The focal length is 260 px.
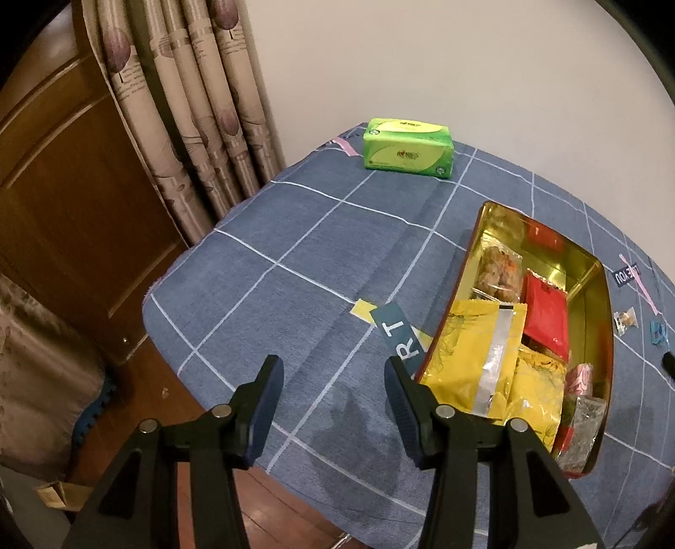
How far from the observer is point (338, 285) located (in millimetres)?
249

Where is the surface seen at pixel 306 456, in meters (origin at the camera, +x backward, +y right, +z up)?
(-0.164, -0.020, -0.122)

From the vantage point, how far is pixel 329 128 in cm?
59.8

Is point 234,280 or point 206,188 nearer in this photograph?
point 234,280

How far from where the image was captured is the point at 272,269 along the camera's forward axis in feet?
0.891

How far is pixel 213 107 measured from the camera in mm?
533

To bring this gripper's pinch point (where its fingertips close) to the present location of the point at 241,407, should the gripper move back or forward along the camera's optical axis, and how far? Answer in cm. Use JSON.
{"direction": "back", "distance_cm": 5.5}

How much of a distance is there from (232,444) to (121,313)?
39.15 inches

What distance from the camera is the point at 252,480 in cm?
56.1

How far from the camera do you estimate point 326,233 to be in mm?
293

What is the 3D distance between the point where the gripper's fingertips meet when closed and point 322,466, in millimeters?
97

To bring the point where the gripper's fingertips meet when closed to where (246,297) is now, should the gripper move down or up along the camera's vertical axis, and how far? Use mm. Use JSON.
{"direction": "up", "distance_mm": 29}

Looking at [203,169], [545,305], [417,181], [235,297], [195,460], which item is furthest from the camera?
[203,169]

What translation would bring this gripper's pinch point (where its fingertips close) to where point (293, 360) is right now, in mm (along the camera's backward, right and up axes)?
(-80, -32, -24)

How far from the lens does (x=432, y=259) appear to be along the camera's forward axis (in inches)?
10.03

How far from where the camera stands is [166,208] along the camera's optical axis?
0.608m

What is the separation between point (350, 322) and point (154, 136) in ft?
2.110

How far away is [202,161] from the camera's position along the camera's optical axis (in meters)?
0.587

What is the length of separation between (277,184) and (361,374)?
1.004 feet

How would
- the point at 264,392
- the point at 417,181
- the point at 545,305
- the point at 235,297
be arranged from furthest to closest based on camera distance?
the point at 417,181
the point at 235,297
the point at 545,305
the point at 264,392

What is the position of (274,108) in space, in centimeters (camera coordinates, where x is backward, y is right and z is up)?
(-63.7, -17.9, 56.0)

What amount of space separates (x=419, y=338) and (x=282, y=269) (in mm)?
153

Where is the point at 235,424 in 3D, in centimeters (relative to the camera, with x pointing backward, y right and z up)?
(-6.9, -3.0, -4.1)

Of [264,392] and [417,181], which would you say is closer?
[264,392]

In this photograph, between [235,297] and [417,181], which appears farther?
[417,181]

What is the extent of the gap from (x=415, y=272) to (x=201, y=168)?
655 mm

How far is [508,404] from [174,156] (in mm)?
781
